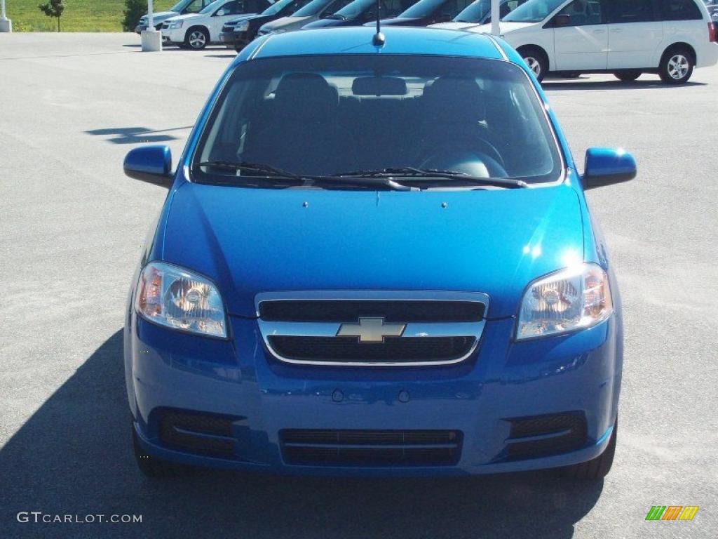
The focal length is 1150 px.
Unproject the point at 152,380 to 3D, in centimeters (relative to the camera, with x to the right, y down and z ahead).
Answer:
(-69, 37, 383)

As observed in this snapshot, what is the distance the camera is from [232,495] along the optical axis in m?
4.17

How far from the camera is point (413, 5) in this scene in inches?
1008

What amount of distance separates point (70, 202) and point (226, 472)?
6.12m

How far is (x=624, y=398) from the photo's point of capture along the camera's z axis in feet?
17.0

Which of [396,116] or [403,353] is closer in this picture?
[403,353]

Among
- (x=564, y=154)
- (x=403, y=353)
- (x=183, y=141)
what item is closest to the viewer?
(x=403, y=353)

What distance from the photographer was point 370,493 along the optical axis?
4.18 meters

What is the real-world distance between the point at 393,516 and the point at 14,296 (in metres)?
3.76

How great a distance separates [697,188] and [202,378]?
25.7 ft

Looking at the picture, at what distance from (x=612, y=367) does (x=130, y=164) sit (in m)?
2.44

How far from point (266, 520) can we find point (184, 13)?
34378 mm

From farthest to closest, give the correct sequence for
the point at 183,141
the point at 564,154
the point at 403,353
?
the point at 183,141 > the point at 564,154 > the point at 403,353

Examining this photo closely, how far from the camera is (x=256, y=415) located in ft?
12.1

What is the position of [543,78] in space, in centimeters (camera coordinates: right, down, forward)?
(368, -380, 2298)

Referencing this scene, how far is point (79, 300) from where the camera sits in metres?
6.86

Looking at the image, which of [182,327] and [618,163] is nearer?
[182,327]

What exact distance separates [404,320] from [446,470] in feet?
1.66

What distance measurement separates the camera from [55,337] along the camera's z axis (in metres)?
6.16

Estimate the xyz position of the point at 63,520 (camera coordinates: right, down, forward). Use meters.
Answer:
(-1.01, 0.86, 3.96)

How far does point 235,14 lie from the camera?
3550 cm

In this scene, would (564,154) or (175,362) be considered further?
(564,154)

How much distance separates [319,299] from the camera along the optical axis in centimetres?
371
